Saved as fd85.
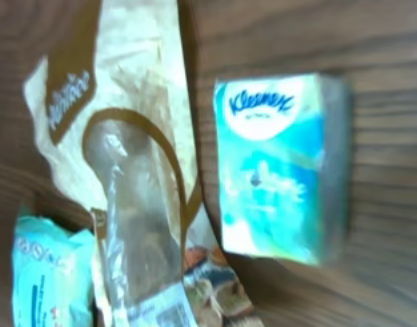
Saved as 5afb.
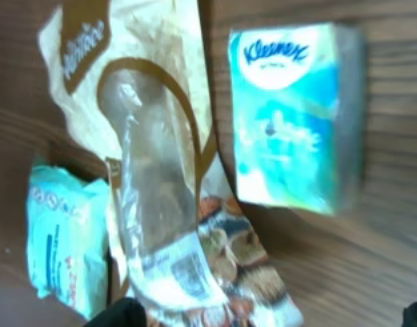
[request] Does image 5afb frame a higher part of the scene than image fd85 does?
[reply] no
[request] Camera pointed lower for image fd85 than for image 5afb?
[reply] no
